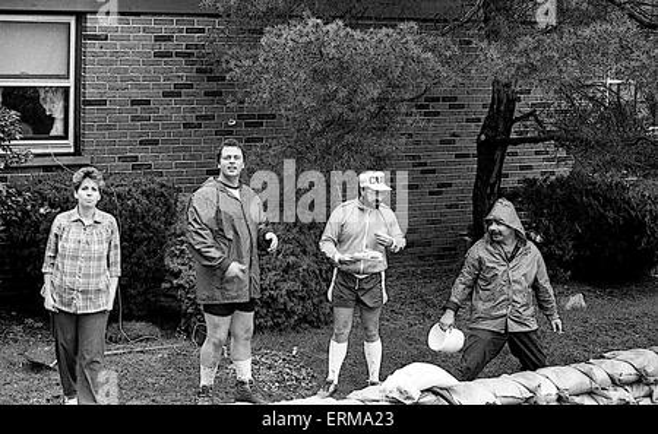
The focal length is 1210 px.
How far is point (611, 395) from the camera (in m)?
7.879
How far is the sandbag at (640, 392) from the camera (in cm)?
812.5
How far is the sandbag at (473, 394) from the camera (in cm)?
709.8
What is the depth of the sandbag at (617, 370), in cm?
804.7
